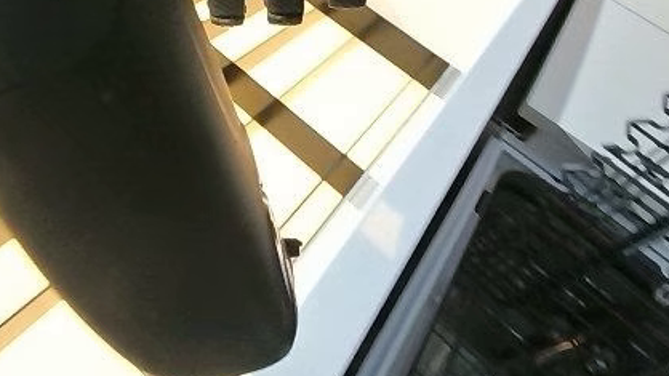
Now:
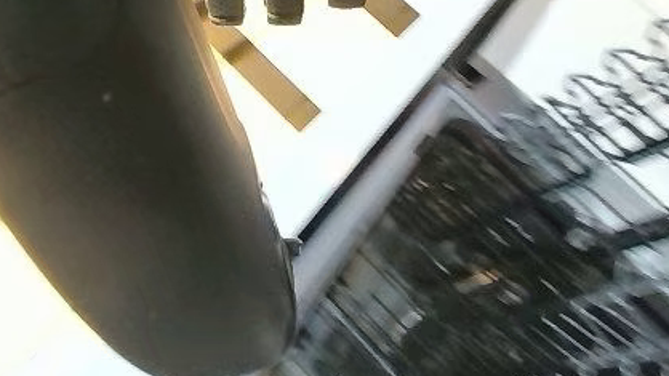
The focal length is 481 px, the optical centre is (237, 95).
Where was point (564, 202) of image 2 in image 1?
[644, 256]
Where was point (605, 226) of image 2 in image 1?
out of view
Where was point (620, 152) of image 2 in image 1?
out of view
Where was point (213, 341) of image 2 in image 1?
on the gripper
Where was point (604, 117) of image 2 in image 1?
out of view
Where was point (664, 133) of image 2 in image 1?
out of view
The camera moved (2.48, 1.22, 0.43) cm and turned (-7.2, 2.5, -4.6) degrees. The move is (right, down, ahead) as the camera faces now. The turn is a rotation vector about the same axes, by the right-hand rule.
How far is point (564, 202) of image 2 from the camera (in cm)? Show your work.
In image 1: (644, 256)
Lens distortion: small
Without the rotation = (644, 256) rotated by (7.2, -2.5, 4.6) degrees = (585, 216)
Disparity in x = 585 − 564 = 21 px
Pixels from centre = 585 − 237 = 348 px
Depth = (focal length × move right − pixels from centre × move ahead) ÷ disparity = (481 × 2.48 − 348 × 0.43) ÷ 21 = (1192.88 − 149.64) ÷ 21 = 1043.24 ÷ 21 = 49.7 cm
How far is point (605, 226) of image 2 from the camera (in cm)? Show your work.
In image 1: out of view, so can't triangulate
Estimated depth ≈ 48.0 cm
